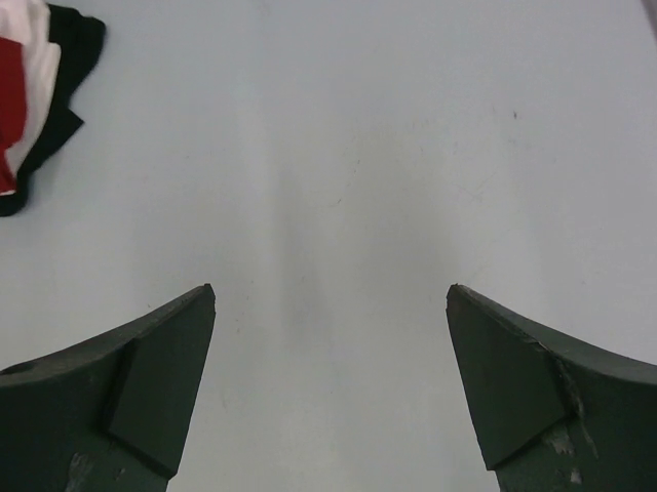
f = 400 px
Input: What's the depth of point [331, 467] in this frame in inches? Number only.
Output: 13.5
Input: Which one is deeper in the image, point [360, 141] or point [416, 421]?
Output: point [360, 141]
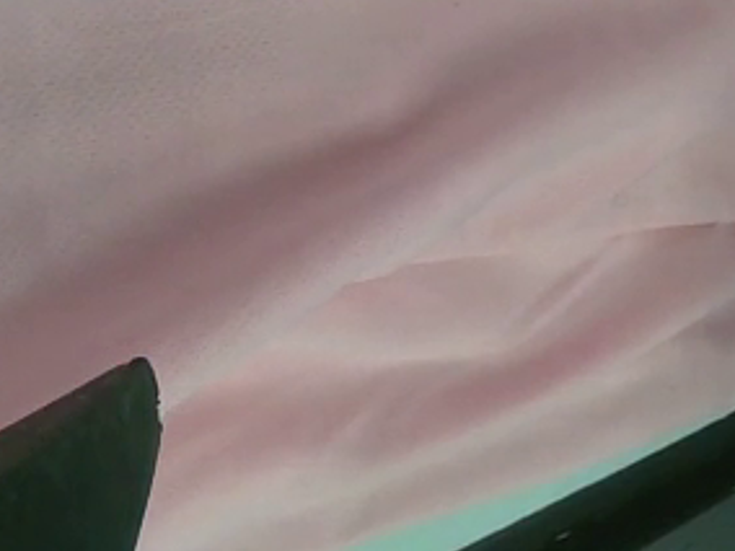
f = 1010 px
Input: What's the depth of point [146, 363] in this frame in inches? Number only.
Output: 6.1
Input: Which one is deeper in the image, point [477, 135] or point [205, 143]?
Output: point [477, 135]
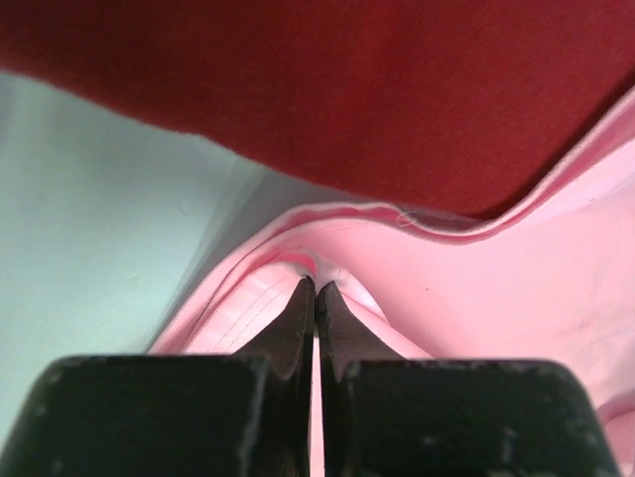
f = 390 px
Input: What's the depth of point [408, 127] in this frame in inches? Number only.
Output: 3.1
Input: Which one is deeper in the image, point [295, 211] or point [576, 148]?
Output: point [295, 211]
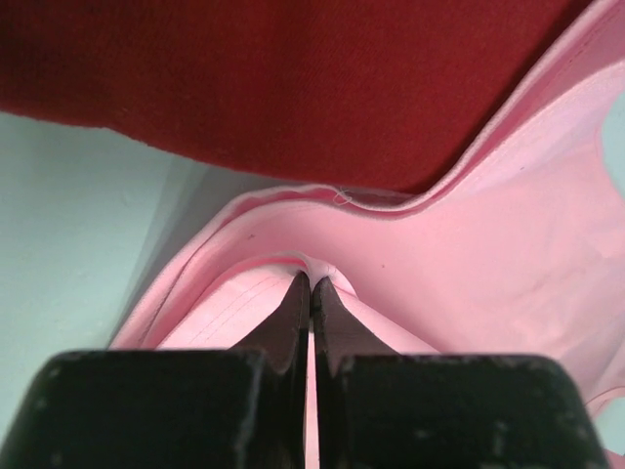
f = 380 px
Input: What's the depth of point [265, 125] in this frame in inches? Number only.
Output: 3.0
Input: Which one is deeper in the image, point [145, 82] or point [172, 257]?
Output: point [172, 257]
